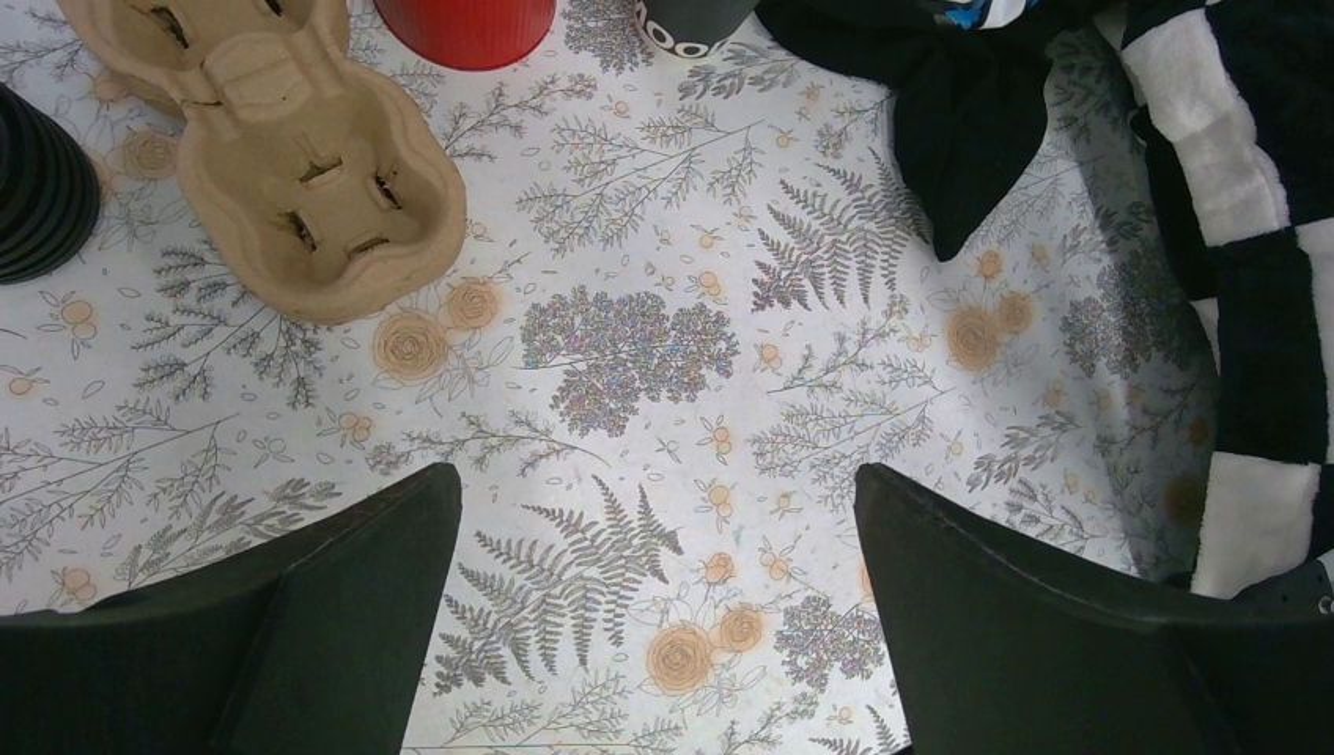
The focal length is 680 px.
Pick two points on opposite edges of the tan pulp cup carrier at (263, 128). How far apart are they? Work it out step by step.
Actual span ≈ 9.1 cm
Edge pixels: (182, 182), (359, 66)
Span in the image = sqrt((359 - 182)^2 + (182 - 66)^2) = 212 px
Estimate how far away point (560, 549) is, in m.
0.39
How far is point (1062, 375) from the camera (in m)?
0.49
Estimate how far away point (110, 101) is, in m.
0.34
